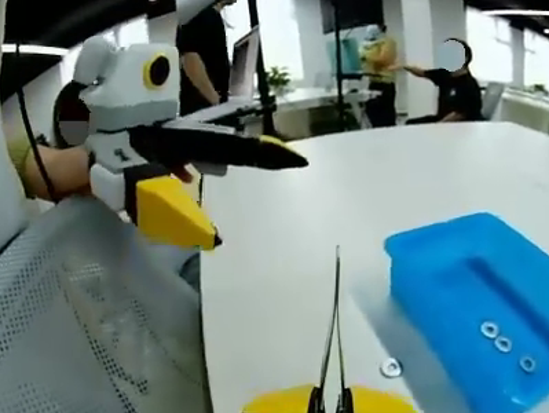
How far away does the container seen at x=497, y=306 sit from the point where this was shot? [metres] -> 0.180 meters
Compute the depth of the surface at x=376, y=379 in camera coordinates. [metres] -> 0.162 meters
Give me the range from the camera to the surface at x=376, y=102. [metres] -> 2.200 meters
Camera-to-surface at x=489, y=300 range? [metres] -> 0.189 meters
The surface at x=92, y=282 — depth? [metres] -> 0.189 meters
